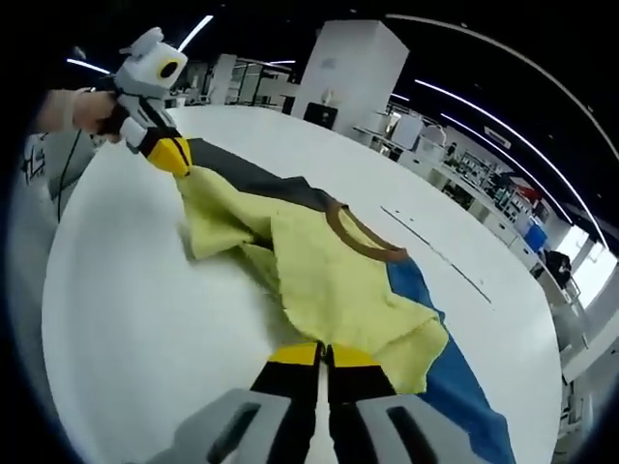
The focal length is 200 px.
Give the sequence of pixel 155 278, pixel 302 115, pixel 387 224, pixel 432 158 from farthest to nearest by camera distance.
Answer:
pixel 302 115
pixel 432 158
pixel 387 224
pixel 155 278

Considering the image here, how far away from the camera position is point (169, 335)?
0.11 m

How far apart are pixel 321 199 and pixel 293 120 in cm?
103.5

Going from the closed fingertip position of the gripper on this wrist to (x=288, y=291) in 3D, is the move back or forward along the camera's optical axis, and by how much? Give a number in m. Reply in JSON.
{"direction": "forward", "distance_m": 0.022}

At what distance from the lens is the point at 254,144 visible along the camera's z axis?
18.53 inches

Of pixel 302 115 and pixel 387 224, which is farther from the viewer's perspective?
pixel 302 115

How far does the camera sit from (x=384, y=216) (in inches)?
14.26

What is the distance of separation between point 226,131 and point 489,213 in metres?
2.27

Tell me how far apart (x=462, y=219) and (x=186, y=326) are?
0.77 metres

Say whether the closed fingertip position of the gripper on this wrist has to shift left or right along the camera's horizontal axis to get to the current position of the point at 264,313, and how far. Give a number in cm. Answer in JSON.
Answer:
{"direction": "left", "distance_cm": 5.7}

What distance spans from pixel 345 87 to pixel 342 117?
44.6 cm

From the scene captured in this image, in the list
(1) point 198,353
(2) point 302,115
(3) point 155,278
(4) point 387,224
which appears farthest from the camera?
(2) point 302,115

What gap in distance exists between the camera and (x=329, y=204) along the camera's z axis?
1.012 feet

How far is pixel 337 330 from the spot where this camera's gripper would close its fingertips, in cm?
0.6

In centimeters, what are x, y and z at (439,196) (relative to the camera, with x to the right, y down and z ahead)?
(47.0, -20.6, 69.7)

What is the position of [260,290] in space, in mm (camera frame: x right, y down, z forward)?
(-52, 36, 167)

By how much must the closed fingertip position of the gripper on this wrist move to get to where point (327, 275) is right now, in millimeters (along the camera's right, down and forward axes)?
(-6, -33, 38)

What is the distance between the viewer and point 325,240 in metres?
0.24

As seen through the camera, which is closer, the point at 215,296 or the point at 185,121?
the point at 215,296

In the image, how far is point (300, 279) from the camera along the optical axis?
0.514 feet

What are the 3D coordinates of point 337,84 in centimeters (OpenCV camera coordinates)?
(20.7, -218.8, 207.0)

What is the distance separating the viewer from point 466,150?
4.36 m

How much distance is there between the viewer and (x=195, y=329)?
0.12 meters

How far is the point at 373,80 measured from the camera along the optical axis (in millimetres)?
2088

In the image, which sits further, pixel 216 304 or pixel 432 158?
pixel 432 158

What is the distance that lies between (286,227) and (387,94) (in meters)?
3.42

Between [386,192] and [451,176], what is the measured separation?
7.074 feet
